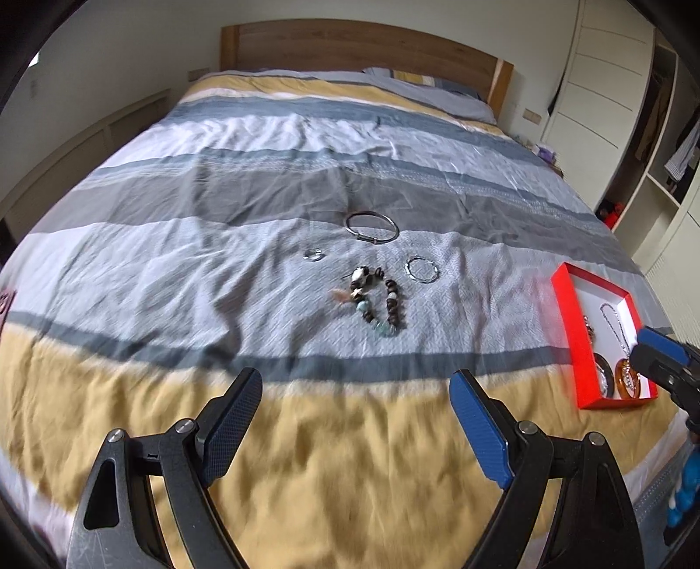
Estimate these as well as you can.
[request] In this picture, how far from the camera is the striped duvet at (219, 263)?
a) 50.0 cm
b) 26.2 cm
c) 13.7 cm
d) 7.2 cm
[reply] b)
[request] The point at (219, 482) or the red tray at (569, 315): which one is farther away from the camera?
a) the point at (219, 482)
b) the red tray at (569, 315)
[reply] b)
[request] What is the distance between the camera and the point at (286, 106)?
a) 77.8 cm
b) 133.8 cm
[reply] a)
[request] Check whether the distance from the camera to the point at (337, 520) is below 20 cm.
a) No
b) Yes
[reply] b)
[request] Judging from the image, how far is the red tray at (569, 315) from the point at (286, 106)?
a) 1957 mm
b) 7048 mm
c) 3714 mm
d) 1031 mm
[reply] d)
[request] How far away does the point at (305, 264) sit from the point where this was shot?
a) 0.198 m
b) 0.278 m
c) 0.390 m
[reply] b)
